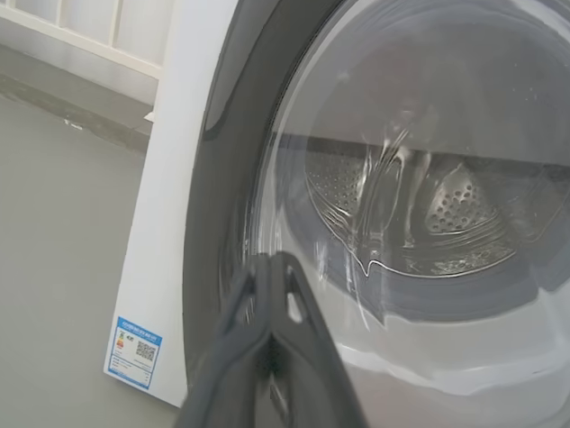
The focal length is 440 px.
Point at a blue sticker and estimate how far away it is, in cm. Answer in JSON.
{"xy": [135, 350], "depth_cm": 60.2}
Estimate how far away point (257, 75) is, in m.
0.404
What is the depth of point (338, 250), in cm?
51.2
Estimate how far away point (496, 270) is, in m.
0.476
